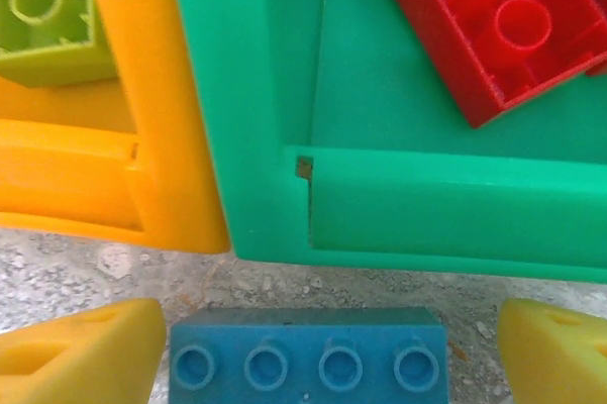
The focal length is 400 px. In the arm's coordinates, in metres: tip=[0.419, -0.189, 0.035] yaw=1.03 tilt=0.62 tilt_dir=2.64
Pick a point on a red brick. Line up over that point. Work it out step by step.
Red brick: at (496, 20)
Where the gripper would land: (329, 321)
Gap right in the picture ≈ 0.038 m
Gap up in the picture ≈ 0.067 m
Picture right, in the arm's axes = (cos(yaw), sin(yaw)) = (cos(1.03), sin(1.03)) = (0.515, 0.857)
Picture up, in the arm's axes = (-sin(yaw), cos(yaw)) = (-0.857, 0.515)
Move = gap right × picture right + gap up × picture up = 0.038 × (0.515, 0.857) + 0.067 × (-0.857, 0.515) = (-0.038, 0.067) m
Goal = tip + move = (0.419, -0.189) + (-0.038, 0.067) = (0.381, -0.122) m
Length of the move = √((-0.038)² + 0.067²) = 0.077 m
Already lined up (within 0.02 m)? 0.077 ≥ 0.02, so no
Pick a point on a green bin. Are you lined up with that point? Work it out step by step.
Green bin: at (420, 202)
Where the gripper would land: (329, 321)
Gap right in the picture ≈ 0.016 m
Gap up in the picture ≈ 0.025 m
Picture right, in the arm's axes = (cos(yaw), sin(yaw)) = (cos(1.03), sin(1.03)) = (0.515, 0.857)
Picture up, in the arm's axes = (-sin(yaw), cos(yaw)) = (-0.857, 0.515)
Move = gap right × picture right + gap up × picture up = 0.016 × (0.515, 0.857) + 0.025 × (-0.857, 0.515) = (-0.013, 0.027) m
Goal = tip + move = (0.419, -0.189) + (-0.013, 0.027) = (0.406, -0.162) m
Length of the move = √((-0.013)² + 0.027²) = 0.030 m
Lined up (within 0.02 m)? 0.030 ≥ 0.02, so no
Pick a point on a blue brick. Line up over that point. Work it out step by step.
Blue brick: at (307, 364)
Where the gripper would land: (329, 321)
Gap right in the picture ≈ -0.005 m
Gap up in the picture ≈ -0.009 m
Picture right, in the arm's axes = (cos(yaw), sin(yaw)) = (cos(1.03), sin(1.03)) = (0.515, 0.857)
Picture up, in the arm's axes = (-sin(yaw), cos(yaw)) = (-0.857, 0.515)
Move = gap right × picture right + gap up × picture up = -0.005 × (0.515, 0.857) + (-0.009) × (-0.857, 0.515) = (0.005, -0.009) m
Goal = tip + move = (0.419, -0.189) + (0.005, -0.009) = (0.424, -0.198) m
Length of the move = √(0.005² + (-0.009)²) = 0.010 m
Already lined up (within 0.02 m)? 0.010 < 0.02, so yes
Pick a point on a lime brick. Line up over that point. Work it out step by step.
Lime brick: at (41, 15)
Where the gripper would land: (329, 321)
Gap right in the picture ≈ -0.075 m
Gap up in the picture ≈ 0.076 m
Picture right, in the arm's axes = (cos(yaw), sin(yaw)) = (cos(1.03), sin(1.03)) = (0.515, 0.857)
Picture up, in the arm's axes = (-sin(yaw), cos(yaw)) = (-0.857, 0.515)
Move = gap right × picture right + gap up × picture up = -0.075 × (0.515, 0.857) + 0.076 × (-0.857, 0.515) = (-0.104, -0.025) m
Goal = tip + move = (0.419, -0.189) + (-0.104, -0.025) = (0.315, -0.214) m
Length of the move = √((-0.104)² + (-0.025)²) = 0.107 m
Already lined up (within 0.02 m)? 0.107 ≥ 0.02, so no
